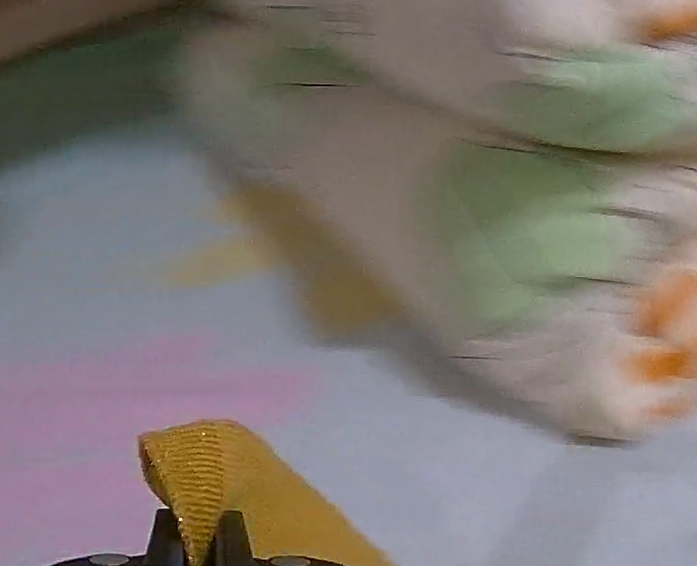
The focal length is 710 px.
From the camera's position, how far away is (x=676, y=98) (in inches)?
12.39

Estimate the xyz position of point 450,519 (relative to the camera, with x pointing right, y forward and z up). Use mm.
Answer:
(57, 368, -123)

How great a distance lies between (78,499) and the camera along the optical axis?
0.402 metres

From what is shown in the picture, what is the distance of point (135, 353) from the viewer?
494mm

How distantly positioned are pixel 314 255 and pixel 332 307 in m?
0.064

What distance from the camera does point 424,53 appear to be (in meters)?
0.356

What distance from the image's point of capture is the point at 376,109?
0.455 meters

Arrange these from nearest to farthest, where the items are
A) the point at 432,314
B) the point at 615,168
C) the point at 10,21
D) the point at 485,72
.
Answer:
the point at 485,72 < the point at 615,168 < the point at 432,314 < the point at 10,21

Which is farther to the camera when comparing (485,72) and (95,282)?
(95,282)

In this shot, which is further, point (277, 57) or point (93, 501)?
point (277, 57)

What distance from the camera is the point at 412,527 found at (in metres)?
0.367

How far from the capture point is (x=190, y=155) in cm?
70.5

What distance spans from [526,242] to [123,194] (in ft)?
1.405

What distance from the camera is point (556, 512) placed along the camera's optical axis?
36.3 cm

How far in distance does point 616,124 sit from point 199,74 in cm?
44.3

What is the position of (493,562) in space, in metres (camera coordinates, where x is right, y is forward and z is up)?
(0.078, 0.345, -0.139)

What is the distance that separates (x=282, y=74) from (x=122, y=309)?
22.1cm

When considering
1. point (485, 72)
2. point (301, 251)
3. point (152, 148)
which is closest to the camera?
point (485, 72)

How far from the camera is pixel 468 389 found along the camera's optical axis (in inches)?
17.07

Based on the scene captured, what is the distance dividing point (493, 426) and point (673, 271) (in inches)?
5.61

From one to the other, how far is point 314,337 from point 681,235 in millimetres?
246

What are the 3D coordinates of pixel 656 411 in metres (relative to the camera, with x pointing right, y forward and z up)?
(0.181, 0.389, -0.068)

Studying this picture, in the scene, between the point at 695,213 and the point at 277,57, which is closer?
the point at 695,213
